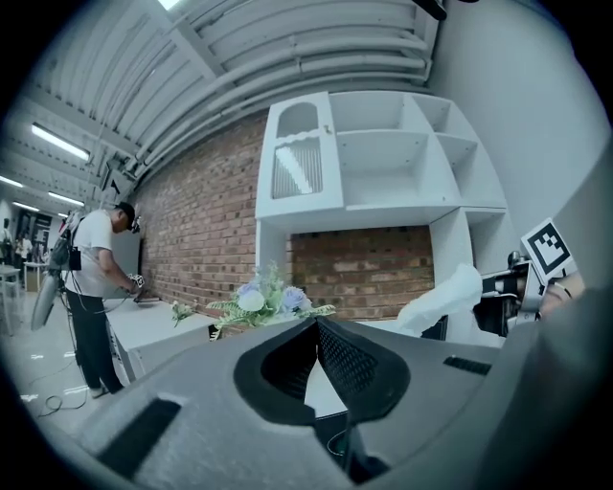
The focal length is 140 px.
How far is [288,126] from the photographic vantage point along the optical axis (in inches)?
19.75

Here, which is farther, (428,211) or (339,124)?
(339,124)

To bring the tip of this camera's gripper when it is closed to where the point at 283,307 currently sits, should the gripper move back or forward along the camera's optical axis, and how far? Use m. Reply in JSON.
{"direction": "forward", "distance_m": 0.151}

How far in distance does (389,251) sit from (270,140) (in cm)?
72.1

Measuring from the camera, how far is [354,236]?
2.253ft

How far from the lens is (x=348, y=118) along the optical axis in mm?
619

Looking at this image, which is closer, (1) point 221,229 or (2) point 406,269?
(2) point 406,269

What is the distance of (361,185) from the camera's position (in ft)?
2.125

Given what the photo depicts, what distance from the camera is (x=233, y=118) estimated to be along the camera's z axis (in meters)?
1.084

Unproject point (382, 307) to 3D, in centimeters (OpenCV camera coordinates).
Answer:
(34.3, 29.8, 61.2)

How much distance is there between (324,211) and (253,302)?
12.49 inches

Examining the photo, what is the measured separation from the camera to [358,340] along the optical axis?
2.73 inches

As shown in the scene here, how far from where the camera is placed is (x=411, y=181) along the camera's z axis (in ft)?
1.947

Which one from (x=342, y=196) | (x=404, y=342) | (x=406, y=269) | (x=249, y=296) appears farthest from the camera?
(x=406, y=269)

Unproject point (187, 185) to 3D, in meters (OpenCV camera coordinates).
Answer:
(-1.173, -0.573, 1.083)

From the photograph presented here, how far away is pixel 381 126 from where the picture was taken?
64.2 centimetres

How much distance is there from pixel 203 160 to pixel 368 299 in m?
1.728

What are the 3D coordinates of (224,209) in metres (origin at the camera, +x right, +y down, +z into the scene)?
(-0.591, -0.249, 0.904)

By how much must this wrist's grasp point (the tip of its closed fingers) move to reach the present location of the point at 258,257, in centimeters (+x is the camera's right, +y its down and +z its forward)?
(-17.8, -1.0, 35.0)

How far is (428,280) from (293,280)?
67.4 centimetres

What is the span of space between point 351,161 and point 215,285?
1.074m

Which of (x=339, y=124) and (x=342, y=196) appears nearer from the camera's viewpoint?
(x=342, y=196)

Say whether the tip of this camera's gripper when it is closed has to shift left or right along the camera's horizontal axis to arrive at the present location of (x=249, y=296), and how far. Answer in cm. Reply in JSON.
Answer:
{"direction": "left", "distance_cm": 11.0}

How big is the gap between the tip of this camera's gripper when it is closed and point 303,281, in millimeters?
620

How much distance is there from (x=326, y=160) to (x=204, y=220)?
99.0cm

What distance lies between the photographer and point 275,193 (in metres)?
0.469

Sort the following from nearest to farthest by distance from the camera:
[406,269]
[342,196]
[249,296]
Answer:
1. [249,296]
2. [342,196]
3. [406,269]
